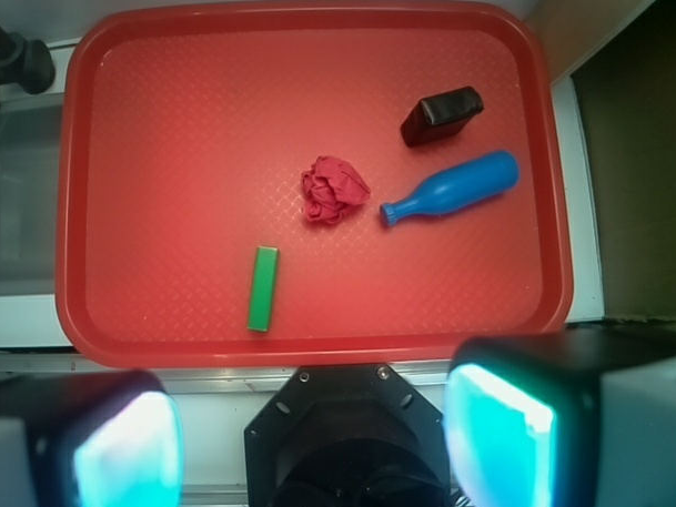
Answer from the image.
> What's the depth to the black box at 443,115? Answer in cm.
27.1 centimetres
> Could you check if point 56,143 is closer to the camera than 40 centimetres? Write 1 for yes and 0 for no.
1
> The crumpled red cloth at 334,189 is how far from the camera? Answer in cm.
25.5 centimetres
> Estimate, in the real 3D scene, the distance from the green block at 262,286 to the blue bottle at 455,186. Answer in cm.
16.2 centimetres
